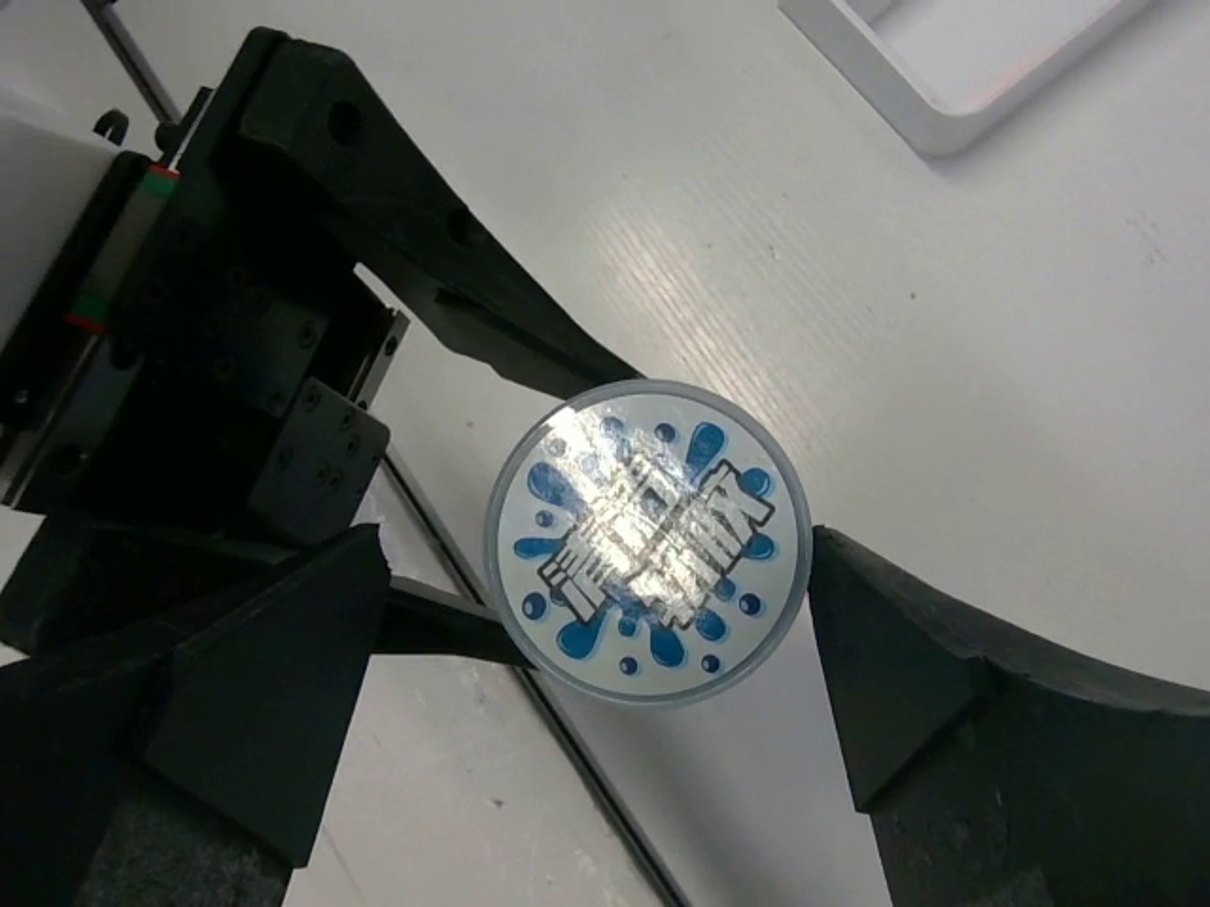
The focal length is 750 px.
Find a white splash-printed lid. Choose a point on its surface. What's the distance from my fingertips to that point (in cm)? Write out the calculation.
Where the fingertips would meet: at (592, 543), depth ≈ 14.9 cm
White splash-printed lid: at (649, 518), depth ≈ 14.4 cm
Ahead = object depth - fingertip depth = 14.4 - 14.9 = -0.5 cm
Right of the fingertips ≈ 1.1 cm
Down from the fingertips ≈ -0.5 cm
Straight-line distance = √(ahead² + right² + down²) = √((-0.5)² + 1.1² + (-0.5)²) = 1.3 cm
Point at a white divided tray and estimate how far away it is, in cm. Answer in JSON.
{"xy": [942, 67], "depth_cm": 38.9}
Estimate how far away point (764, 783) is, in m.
0.37
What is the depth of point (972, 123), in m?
0.36
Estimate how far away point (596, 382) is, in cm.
17.8
